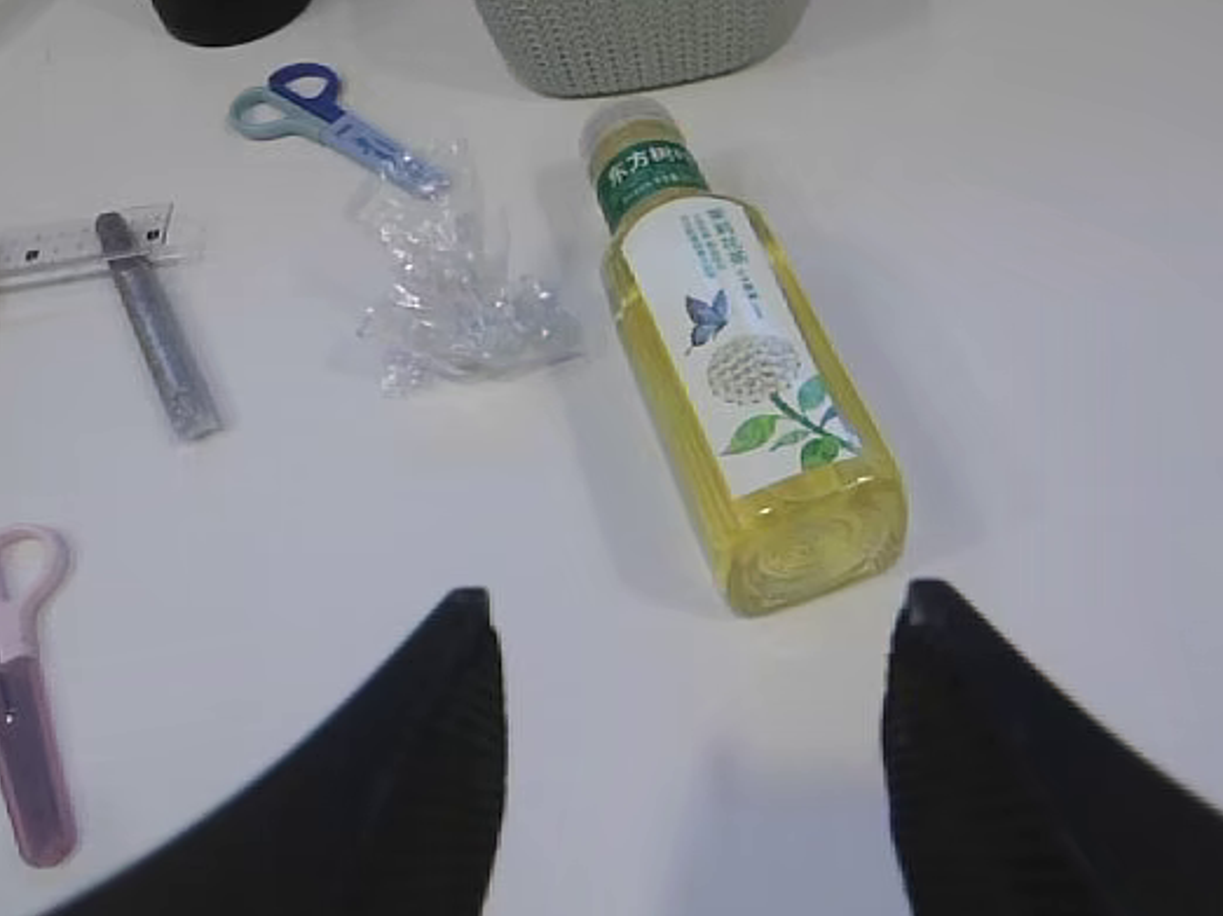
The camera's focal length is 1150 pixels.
the bottle @ 790,483 width, estimated: 5.9 cm.
the bottle @ 790,483 distance from lens: 31.8 cm.
